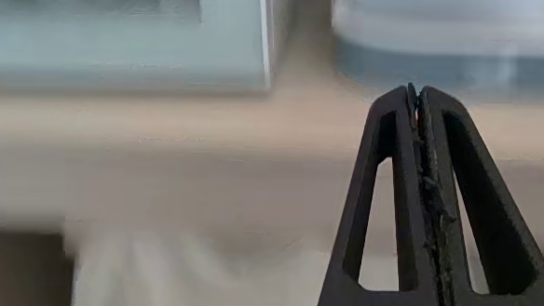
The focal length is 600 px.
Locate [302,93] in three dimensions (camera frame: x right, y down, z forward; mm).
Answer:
(32, -60, 601)

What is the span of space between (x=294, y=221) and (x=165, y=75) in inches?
7.90

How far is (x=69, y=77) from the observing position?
64.5 cm

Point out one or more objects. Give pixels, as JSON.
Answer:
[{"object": "grey-blue tray", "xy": [483, 32]}]

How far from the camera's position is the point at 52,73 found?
64.8cm

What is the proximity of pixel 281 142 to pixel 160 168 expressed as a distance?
116 mm

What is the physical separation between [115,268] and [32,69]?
10.33 inches

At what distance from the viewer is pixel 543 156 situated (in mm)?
489

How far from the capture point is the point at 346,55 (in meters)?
0.634

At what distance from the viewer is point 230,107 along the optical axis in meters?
0.583

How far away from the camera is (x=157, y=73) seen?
24.93 inches

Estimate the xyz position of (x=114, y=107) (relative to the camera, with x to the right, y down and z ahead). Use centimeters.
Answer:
(-14.4, -4.4, 59.3)

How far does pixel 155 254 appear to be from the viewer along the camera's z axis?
0.761 m

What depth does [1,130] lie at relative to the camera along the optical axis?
0.570m
